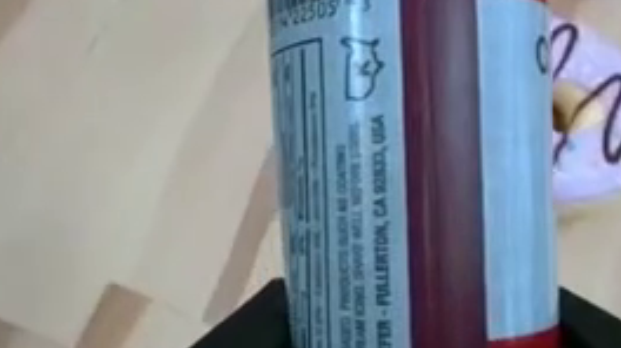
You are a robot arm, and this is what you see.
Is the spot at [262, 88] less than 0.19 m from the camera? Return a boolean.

false

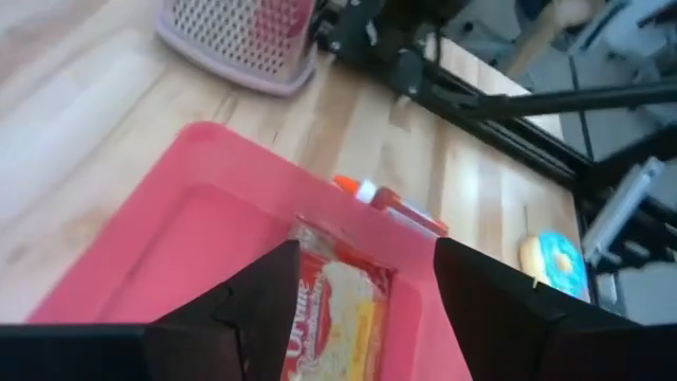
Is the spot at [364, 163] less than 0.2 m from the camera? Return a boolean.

false

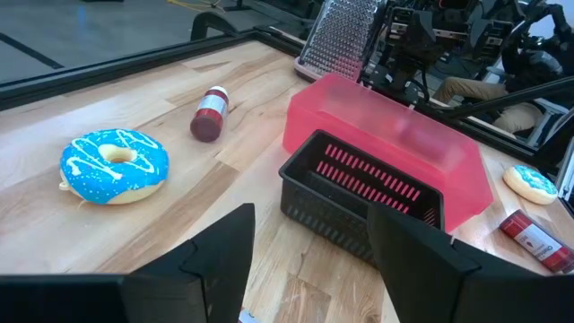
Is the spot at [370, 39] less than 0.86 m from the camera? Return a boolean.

true

